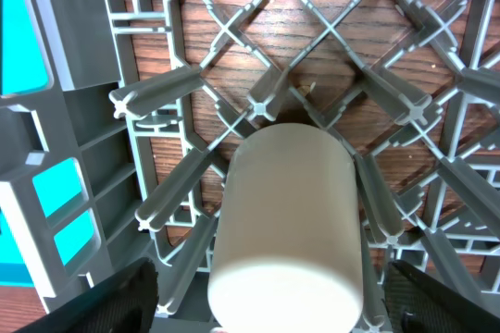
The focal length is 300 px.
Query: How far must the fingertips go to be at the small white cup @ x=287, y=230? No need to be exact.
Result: Distance is 2 cm.
